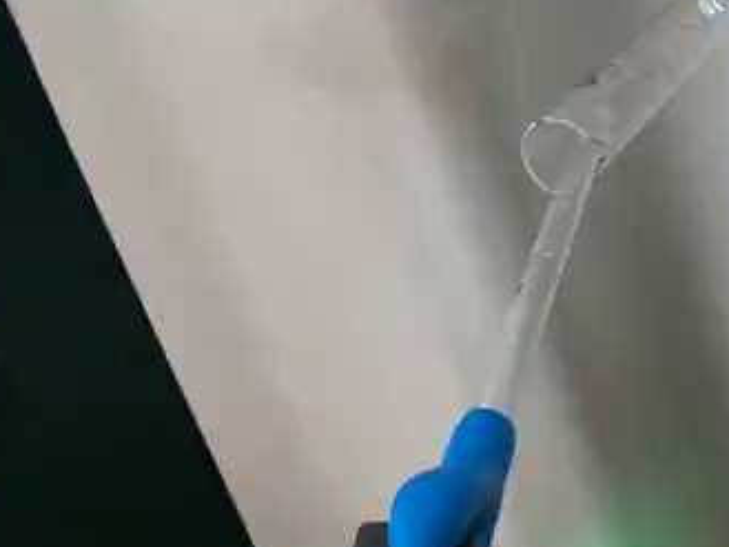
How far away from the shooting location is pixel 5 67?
4.309ft

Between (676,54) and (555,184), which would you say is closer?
(555,184)

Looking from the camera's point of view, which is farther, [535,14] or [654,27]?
[535,14]

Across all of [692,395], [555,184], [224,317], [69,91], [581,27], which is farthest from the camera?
[69,91]

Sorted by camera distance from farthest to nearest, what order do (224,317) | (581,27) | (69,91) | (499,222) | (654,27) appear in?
1. (69,91)
2. (224,317)
3. (499,222)
4. (581,27)
5. (654,27)

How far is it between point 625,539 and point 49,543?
934 millimetres

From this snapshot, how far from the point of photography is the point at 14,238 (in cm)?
131.6

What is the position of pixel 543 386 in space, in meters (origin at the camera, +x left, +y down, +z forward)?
(-0.156, 0.098, 0.732)

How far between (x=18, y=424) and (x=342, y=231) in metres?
0.702

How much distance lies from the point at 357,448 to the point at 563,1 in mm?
650

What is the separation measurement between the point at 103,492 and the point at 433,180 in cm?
90.0

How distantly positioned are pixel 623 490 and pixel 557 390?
10.1 cm

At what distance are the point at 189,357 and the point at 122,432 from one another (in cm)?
17.1

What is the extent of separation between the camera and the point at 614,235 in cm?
59.8

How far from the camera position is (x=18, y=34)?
1323 millimetres

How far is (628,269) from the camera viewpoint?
60.2 centimetres

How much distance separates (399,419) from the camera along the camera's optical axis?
94.6cm

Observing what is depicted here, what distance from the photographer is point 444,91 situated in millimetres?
674

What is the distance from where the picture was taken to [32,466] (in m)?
1.325

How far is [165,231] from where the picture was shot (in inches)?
47.96

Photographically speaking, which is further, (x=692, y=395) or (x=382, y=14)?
(x=382, y=14)

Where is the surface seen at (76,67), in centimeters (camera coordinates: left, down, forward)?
(38.5, -27.9, 121.1)

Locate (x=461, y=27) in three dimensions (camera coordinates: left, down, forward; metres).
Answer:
(-0.073, -0.183, 0.631)
